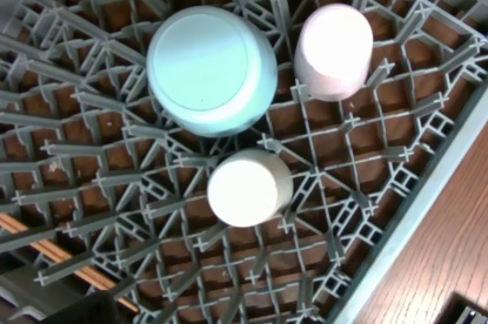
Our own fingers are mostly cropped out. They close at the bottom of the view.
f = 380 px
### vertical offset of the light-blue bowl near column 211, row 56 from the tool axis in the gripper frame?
It's 3.5 cm up.

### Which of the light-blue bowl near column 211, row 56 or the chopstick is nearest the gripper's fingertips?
Looks like the light-blue bowl.

